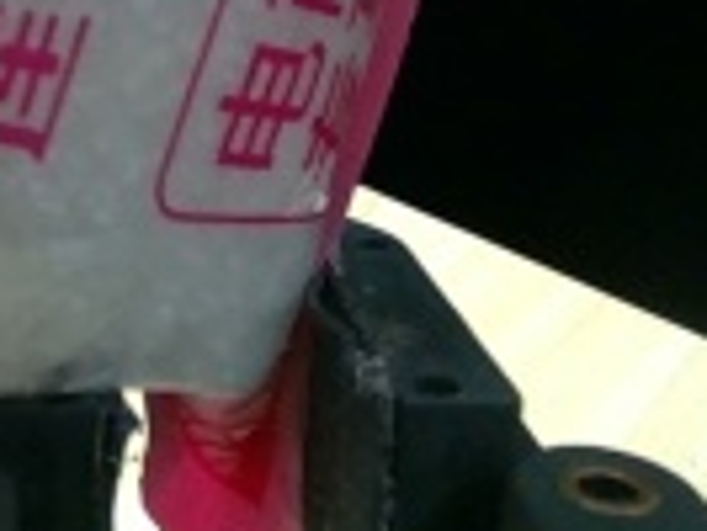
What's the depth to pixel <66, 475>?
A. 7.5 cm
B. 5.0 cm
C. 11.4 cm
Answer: A. 7.5 cm
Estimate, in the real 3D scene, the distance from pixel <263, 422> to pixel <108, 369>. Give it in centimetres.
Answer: 2.0 cm
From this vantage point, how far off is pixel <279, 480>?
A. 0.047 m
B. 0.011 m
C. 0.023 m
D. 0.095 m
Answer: D. 0.095 m
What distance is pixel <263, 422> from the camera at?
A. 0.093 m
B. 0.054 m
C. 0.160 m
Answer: A. 0.093 m
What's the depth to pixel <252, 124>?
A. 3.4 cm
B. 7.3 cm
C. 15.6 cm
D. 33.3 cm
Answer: B. 7.3 cm
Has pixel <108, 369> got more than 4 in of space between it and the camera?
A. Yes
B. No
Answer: B. No
